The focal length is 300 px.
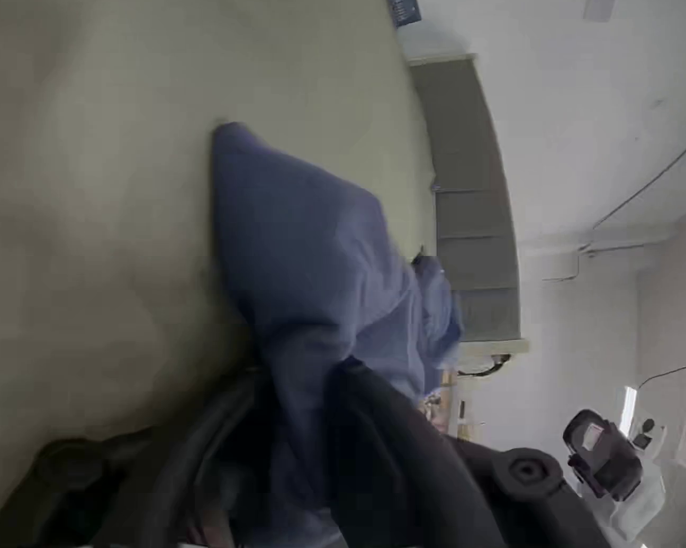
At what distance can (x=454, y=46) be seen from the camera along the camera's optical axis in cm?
100.4

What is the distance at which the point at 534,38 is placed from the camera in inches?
34.17

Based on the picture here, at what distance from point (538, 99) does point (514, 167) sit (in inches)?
31.58

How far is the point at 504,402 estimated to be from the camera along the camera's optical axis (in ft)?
13.530

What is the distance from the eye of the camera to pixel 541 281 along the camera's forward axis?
4.842m

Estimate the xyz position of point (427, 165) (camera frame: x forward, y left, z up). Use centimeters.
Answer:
(87.9, -27.4, 33.1)

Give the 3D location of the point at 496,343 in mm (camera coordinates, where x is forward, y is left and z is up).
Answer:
(866, -482, -231)

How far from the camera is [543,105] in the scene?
129.2 centimetres

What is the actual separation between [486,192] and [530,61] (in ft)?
2.732

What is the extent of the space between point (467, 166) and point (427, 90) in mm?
376

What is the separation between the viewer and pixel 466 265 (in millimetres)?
902

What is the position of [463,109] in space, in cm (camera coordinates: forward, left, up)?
(97.2, -48.2, 60.2)

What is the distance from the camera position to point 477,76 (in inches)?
38.61

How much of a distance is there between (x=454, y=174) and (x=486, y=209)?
0.163 m

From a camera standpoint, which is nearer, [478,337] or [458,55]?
[478,337]

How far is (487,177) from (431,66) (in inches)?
22.13

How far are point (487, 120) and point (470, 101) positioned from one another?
109 millimetres

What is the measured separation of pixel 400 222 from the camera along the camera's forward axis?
1.588 ft

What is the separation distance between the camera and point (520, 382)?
4.135m
